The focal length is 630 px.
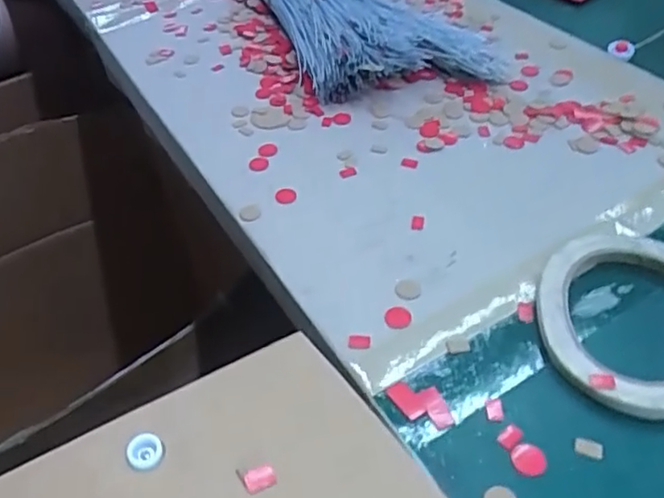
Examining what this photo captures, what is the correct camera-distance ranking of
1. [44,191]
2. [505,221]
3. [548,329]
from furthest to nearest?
[44,191]
[505,221]
[548,329]

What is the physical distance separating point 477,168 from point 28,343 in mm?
862

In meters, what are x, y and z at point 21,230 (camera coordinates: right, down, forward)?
(-0.471, -0.029, 0.923)

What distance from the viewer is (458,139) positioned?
0.449m

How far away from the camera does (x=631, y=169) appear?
417mm

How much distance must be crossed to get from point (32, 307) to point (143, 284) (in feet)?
0.580

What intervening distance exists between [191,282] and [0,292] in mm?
294

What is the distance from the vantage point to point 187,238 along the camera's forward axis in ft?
3.193

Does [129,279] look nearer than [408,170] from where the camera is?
No

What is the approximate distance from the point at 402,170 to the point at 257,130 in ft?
0.374

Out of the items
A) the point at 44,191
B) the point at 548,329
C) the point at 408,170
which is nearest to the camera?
the point at 548,329

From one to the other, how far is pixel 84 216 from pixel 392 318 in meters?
0.733

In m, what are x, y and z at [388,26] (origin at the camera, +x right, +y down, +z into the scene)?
(0.045, -0.178, 0.495)

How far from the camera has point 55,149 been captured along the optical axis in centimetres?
84.7

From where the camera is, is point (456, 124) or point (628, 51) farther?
point (628, 51)

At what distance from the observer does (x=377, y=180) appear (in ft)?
1.376

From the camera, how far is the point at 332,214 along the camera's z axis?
1.298ft

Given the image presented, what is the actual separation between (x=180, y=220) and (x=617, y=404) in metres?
0.750

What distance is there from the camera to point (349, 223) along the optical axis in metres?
0.392

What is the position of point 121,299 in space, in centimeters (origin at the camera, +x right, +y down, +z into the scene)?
(-35.1, 8.3, 103.1)

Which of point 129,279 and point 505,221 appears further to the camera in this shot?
point 129,279

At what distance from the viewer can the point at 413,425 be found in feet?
0.987

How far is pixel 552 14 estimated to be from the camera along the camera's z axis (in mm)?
637
